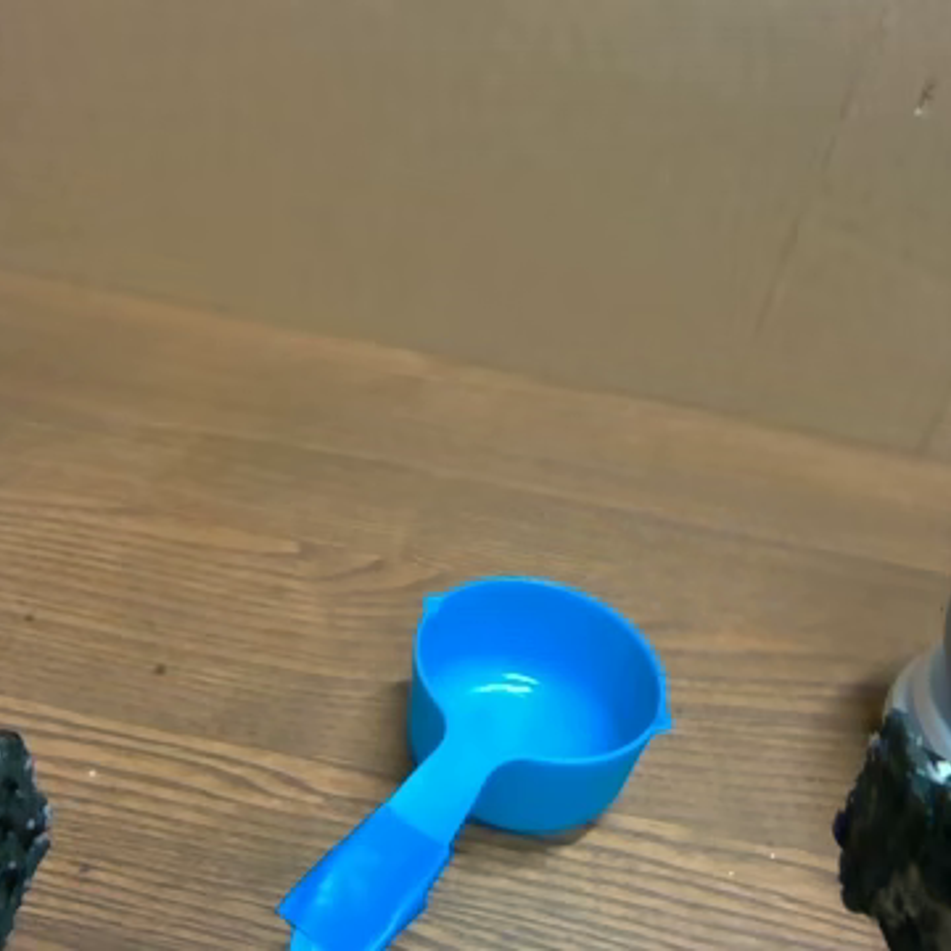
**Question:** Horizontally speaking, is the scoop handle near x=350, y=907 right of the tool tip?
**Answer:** No.

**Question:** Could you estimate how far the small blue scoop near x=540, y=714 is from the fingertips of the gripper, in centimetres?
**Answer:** Around 23.7 centimeters.

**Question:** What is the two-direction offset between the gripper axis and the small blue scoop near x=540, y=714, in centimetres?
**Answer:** Right 2.9 centimeters, down 15.0 centimeters.

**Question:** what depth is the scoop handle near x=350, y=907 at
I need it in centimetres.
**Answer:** Around 20.4 centimeters.

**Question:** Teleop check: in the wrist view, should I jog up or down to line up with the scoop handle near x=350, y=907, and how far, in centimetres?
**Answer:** Down 11.0 centimeters.

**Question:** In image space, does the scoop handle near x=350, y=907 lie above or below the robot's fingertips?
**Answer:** Below.

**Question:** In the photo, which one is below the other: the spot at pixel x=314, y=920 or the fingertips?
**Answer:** The spot at pixel x=314, y=920.

